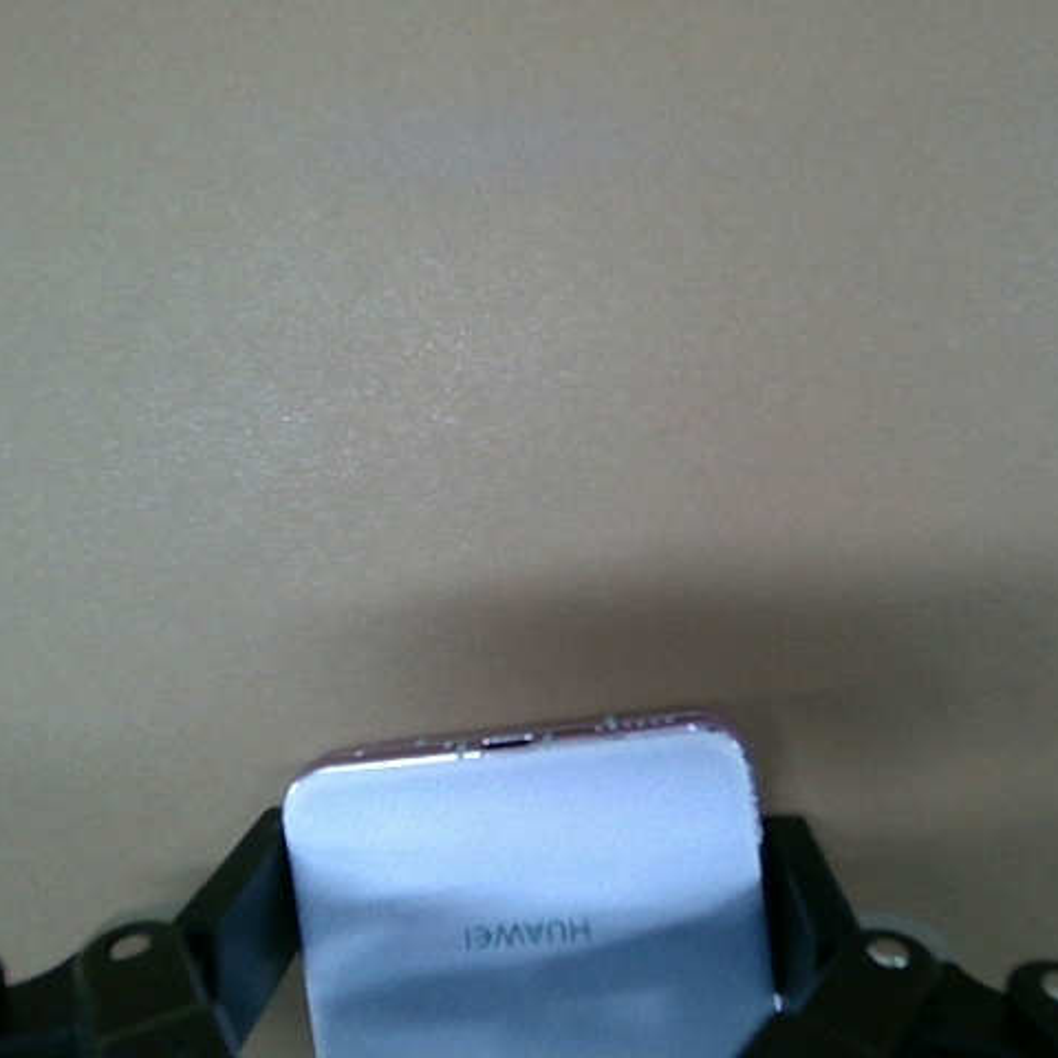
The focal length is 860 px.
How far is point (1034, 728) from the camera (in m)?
0.15
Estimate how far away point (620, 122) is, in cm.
14.8
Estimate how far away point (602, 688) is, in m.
0.15
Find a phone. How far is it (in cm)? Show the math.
Pixel: (519, 891)
Opposite edges: (300, 918), (761, 879)
Apparent size = √((761 − 300)² + (918 − 879)²) = 463 px
Real size ≈ 7.1 cm
Distance from the camera = focal length × real size ÷ apparent size = 860 × 7.1 ÷ 463 = 13.2 cm
